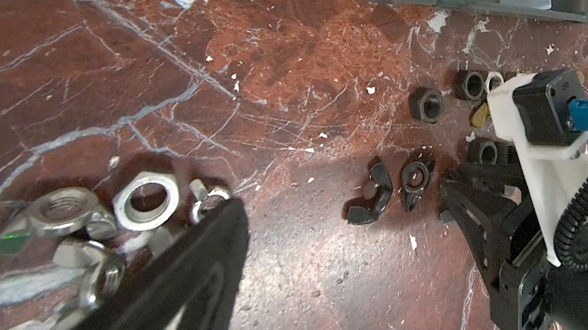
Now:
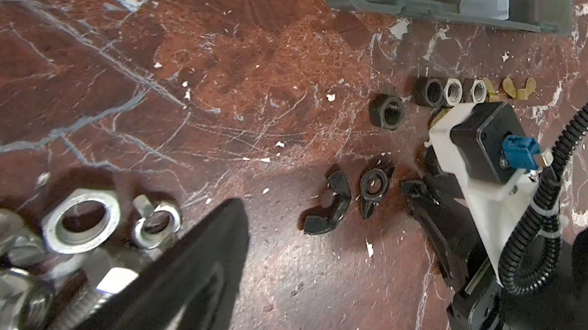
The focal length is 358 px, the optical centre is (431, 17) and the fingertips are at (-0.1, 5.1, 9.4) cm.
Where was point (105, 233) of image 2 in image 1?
[166, 213]
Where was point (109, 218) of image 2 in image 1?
[170, 199]
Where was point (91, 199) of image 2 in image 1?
[154, 181]
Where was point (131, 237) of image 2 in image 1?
[190, 218]
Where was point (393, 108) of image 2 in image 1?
[433, 101]
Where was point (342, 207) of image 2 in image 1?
[384, 198]
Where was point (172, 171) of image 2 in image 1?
[225, 158]
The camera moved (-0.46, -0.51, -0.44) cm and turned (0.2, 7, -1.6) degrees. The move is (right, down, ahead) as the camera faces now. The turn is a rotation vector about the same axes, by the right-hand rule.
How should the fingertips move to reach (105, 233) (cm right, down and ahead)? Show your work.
In image 1: (166, 213)
Lens distortion: small
Corrected for the turn = (166, 213) rotated by (-0.2, -7, 1.6) degrees = (84, 227)
Disparity in x = 84 − 105 = -21 px
Pixels from centre = 84 − 431 = -347 px
Depth = (focal length × move right − pixels from centre × move ahead) ÷ disparity = (358 × (-0.46) − (-347) × (-0.44)) ÷ (-21) = (-164.68 − 152.68) ÷ (-21) = -317.36 ÷ (-21) = 15.1 cm
Right of the camera ≈ -13.8 cm
Down from the camera ≈ 8.6 cm
Offset = (right, down, depth) − fingertips = (-13.8, 8.6, 15.1) − (-0.1, 5.1, 9.4) = (-13.7, 3.5, 5.7) cm
Between the fingers? no
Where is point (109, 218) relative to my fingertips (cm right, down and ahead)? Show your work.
In image 1: (170, 199)
Lens distortion: small
Corrected for the turn = (170, 199) rotated by (-0.2, -7, 1.6) degrees = (90, 211)
Disparity in x = 90 − 109 = -19 px
Pixels from centre = 90 − 431 = -341 px
Depth = (focal length × move right − pixels from centre × move ahead) ÷ disparity = (358 × (-0.46) − (-341) × (-0.44)) ÷ (-19) = (-164.68 − 150.04) ÷ (-19) = -314.72 ÷ (-19) = 16.6 cm
Right of the camera ≈ -15.0 cm
Down from the camera ≈ 8.8 cm
Offset = (right, down, depth) − fingertips = (-15.0, 8.8, 16.6) − (-0.1, 5.1, 9.4) = (-14.9, 3.7, 7.2) cm
Between the fingers? no
